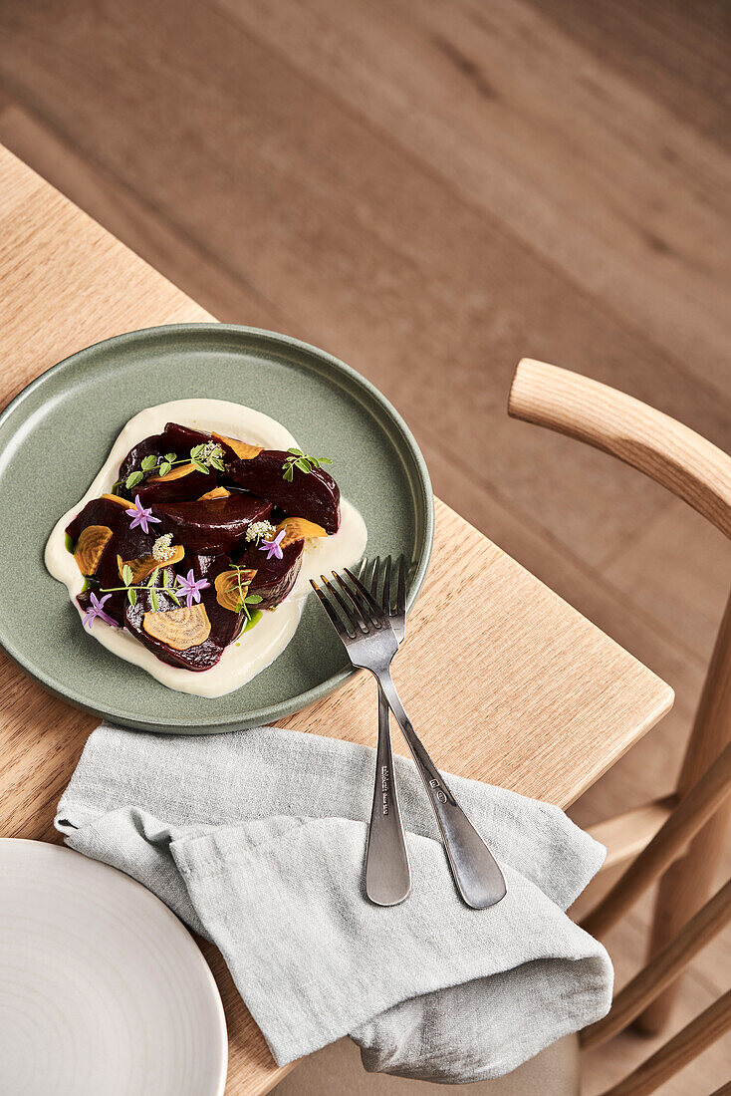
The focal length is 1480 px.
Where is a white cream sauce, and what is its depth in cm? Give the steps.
Location: (271, 621)
Opposite edges: (185, 402), (236, 688)
Size in the image = sqrt((236 - 185)^2 + (688 - 402)^2) = 291 px
Physical size ≈ 16.6 cm
Depth = focal length * physical size / size in the image = 1480 * 16.6 / 291 = 84.4 cm
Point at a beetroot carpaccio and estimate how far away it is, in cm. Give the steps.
Location: (197, 540)
Opposite edges: (81, 609), (329, 461)
Size in the image = sqrt((329 - 81)^2 + (609 - 461)^2) = 289 px
Physical size ≈ 15.8 cm
Depth = focal length * physical size / size in the image = 1480 * 15.8 / 289 = 80.9 cm
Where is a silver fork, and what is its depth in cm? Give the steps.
Location: (446, 808)
Opposite edges: (335, 571), (492, 903)
Size in the image = sqrt((492 - 335)^2 + (903 - 571)^2) = 367 px
Physical size ≈ 19.7 cm
Depth = focal length * physical size / size in the image = 1480 * 19.7 / 367 = 79.4 cm
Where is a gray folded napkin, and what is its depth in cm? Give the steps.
Location: (315, 910)
Opposite edges: (74, 774), (604, 1010)
Size in the image = sqrt((604 - 74)^2 + (1010 - 774)^2) = 580 px
Physical size ≈ 30.2 cm
Depth = focal length * physical size / size in the image = 1480 * 30.2 / 580 = 77.1 cm
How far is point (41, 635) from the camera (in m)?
0.829
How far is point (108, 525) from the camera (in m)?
0.822
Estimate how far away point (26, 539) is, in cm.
85.1
